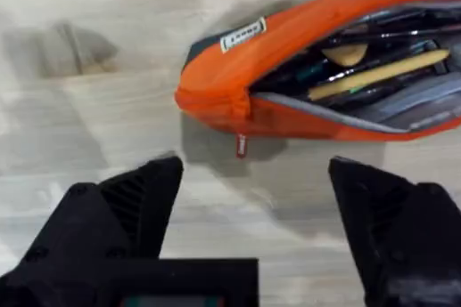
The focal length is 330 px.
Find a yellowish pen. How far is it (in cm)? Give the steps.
Location: (378, 74)
Edges: (309, 95), (450, 52)
Size in the image = √((450 − 309)² + (95 − 52)²) = 147 px
Physical size ≈ 11.3 cm
Depth = focal length × physical size ÷ size in the image = 330 × 11.3 ÷ 147 = 25.4 cm
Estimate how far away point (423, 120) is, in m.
0.214
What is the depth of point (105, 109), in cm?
30.9
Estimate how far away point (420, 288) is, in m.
0.087
